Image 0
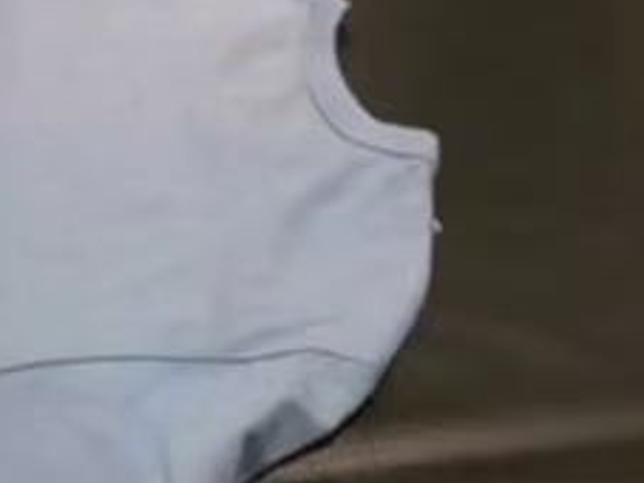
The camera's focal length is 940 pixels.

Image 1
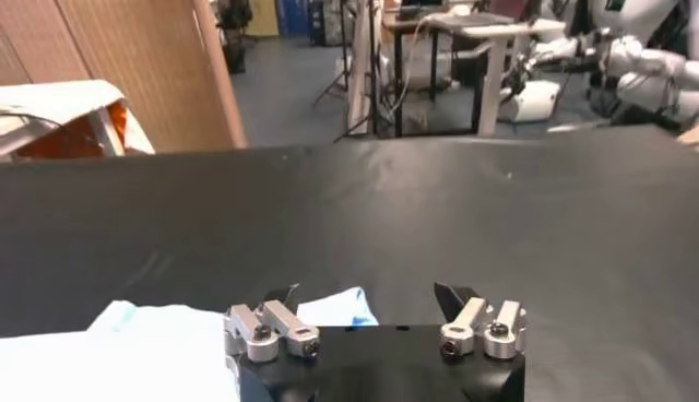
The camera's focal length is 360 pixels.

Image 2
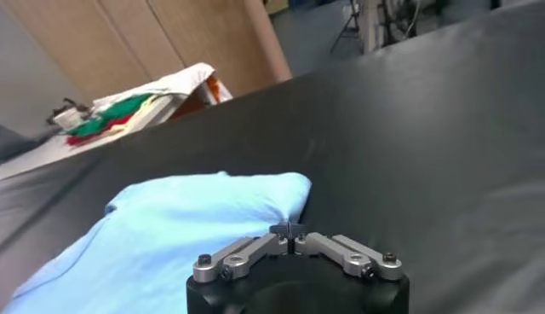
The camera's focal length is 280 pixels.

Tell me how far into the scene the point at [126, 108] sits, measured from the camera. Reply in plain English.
0.996 m from the camera.
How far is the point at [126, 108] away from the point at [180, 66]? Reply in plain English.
Estimated: 1.188 m.
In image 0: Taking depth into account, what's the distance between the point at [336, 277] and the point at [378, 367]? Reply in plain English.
0.046 m or so.
